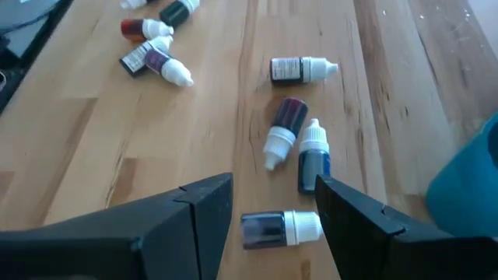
**After going 200mm forward, am I still short of the small dark bottle @ (173, 15)?
A. Yes B. No**
B

**Where does the small dark bottle @ (173, 15) sit laterally compared with the fingertips?
A. left by 86mm B. right by 86mm**
A

**From the wrist camera's point of view, how high or low is the small dark bottle @ (173, 15) relative to the gripper's aim?
A. down by 82mm B. up by 82mm**
B

